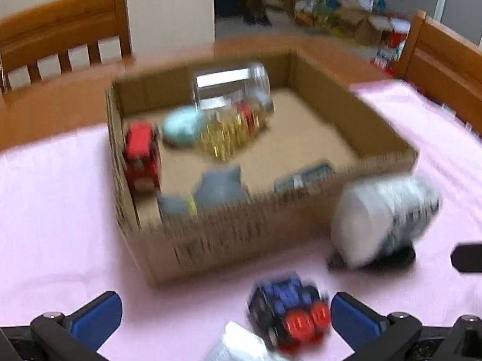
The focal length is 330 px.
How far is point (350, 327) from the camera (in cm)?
11.2
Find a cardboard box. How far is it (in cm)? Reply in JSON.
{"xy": [342, 130], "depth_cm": 35.0}
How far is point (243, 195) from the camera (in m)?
0.252
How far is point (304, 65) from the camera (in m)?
0.379
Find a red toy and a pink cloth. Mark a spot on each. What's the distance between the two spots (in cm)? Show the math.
Red toy: pixel (141, 152), depth ~ 26.0 cm
Pink cloth: pixel (40, 238), depth ~ 27.9 cm
Gap across the image ~ 13.4 cm
Depth gap = 27.9 - 26.0 = 1.9 cm
Straight-line distance = sqrt(gap across the image**2 + depth gap**2) = sqrt(13.4**2 + 1.9**2) = 13.5 cm
